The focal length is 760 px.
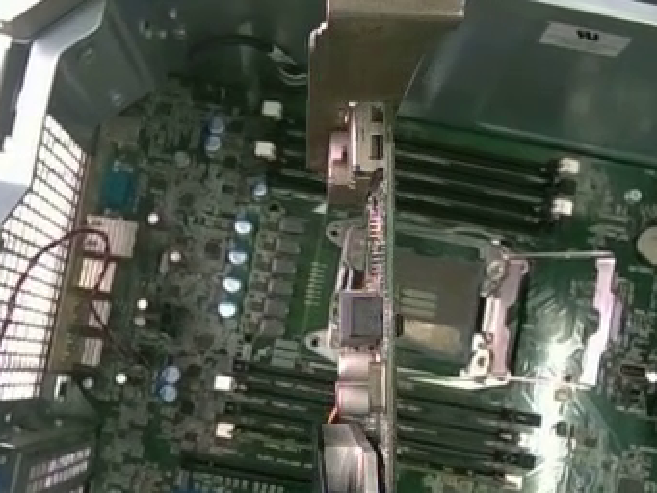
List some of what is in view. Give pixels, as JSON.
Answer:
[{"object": "gpu", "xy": [361, 351]}]

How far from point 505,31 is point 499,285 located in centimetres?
13.4

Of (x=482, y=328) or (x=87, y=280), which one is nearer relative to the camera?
(x=87, y=280)

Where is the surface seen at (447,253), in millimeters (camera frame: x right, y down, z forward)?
(60, 4, 382)

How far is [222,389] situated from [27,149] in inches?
5.98

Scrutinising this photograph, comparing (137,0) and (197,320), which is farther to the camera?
(197,320)

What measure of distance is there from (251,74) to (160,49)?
5.3 centimetres

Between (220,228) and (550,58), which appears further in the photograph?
(220,228)

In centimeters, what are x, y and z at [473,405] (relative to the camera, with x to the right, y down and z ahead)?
(7.2, 7.9, 37.0)

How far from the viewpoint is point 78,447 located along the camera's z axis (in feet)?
1.079

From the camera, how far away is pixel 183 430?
14.35 inches

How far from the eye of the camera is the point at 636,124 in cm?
35.1

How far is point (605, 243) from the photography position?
38.8cm

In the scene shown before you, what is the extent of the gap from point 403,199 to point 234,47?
110 mm

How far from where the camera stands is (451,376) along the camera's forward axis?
0.372 meters

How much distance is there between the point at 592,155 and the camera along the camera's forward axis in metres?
0.393

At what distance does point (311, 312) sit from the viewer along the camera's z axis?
0.376 metres

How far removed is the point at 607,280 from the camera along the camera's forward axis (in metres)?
0.328
